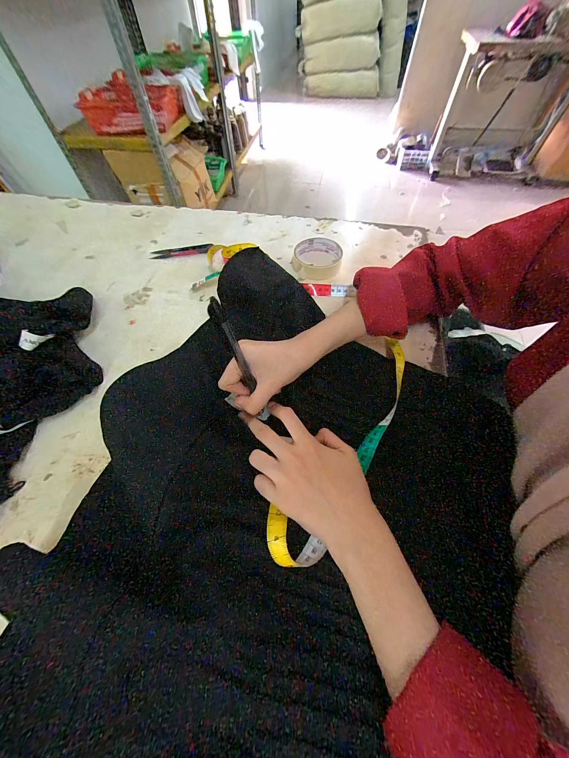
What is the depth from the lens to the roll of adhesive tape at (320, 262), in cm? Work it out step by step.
Edges: (291, 259), (342, 259)
True size across the view ~ 8.7 cm
Apparent size = 342 - 291 = 51 px
Focal length ~ 250 px
Distance = focal length * true size / apparent size = 250 * 8.7 / 51 = 42.6 cm
